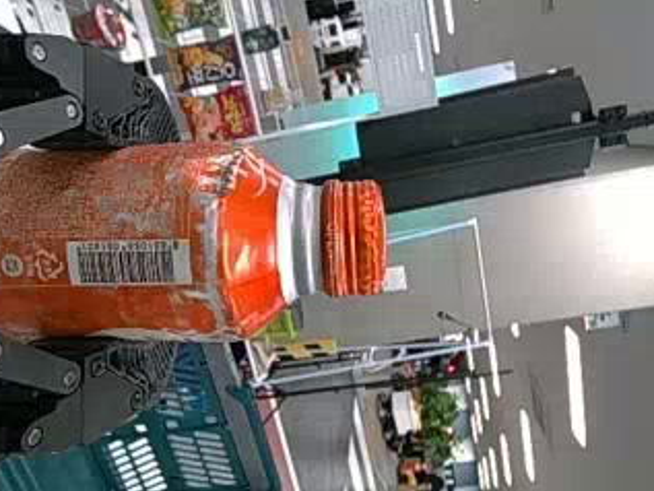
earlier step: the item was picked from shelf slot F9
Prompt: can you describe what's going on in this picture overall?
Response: a dark gripper is holding an orange bottle with a screw cap, and the whole view is turned on its side. behind it there are shelves with colourful packets, a teal basket and a green plant. long ceiling lights run along the right side.

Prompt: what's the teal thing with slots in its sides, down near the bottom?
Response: a plastic basket or crate

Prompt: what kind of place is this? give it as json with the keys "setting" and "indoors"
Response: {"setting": "store-like room with stocked shelves", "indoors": true}

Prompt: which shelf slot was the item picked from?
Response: it was picked from shelf slot F9.

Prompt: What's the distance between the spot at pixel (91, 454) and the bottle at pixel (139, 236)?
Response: 0.628 meters

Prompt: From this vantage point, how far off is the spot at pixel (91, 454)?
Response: 0.616 meters

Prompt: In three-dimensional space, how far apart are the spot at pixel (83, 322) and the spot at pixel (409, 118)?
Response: 1.401 meters

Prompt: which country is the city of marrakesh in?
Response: marrakesh is in morocco.

